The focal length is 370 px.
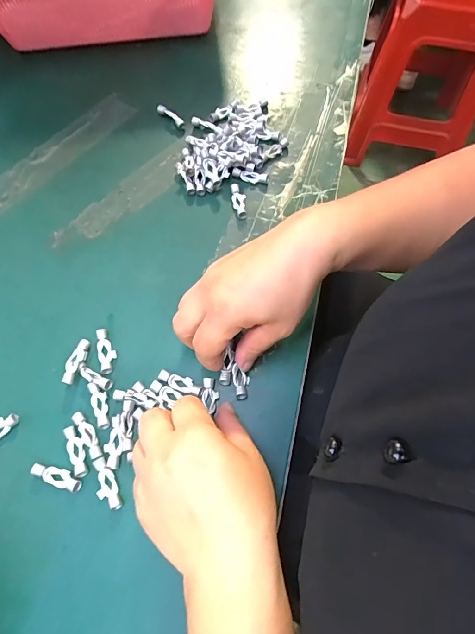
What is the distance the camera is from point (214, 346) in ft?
0.838

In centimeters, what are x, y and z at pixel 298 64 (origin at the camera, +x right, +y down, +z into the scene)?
(7.0, -29.1, 42.4)

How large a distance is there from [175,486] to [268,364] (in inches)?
5.14

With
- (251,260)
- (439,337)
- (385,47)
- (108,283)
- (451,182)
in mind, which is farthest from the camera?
(385,47)

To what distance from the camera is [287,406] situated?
0.955 ft

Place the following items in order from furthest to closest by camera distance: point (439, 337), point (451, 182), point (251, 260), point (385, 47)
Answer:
point (385, 47) → point (451, 182) → point (251, 260) → point (439, 337)

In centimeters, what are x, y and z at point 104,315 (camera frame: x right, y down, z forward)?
(-11.6, -0.1, 32.2)

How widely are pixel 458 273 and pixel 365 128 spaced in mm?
1212

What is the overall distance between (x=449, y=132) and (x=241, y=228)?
1151 millimetres

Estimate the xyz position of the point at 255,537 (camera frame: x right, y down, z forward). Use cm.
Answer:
(1.0, 11.5, 19.2)

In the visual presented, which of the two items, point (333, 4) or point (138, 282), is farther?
point (333, 4)

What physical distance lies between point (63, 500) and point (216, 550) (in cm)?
13.9

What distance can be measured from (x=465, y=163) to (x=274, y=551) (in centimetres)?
30.6

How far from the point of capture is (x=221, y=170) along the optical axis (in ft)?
1.194

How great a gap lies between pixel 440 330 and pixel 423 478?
70 millimetres

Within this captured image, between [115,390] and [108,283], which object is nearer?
[115,390]

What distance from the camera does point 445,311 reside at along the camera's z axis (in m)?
0.178

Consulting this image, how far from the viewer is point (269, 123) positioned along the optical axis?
40.2 centimetres

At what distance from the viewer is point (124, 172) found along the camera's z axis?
378 mm

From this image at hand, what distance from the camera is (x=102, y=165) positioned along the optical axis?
38.5 cm

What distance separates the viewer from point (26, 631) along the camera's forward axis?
0.239 m

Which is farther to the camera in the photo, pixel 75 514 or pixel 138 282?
pixel 138 282

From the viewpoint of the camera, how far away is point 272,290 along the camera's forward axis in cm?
23.7
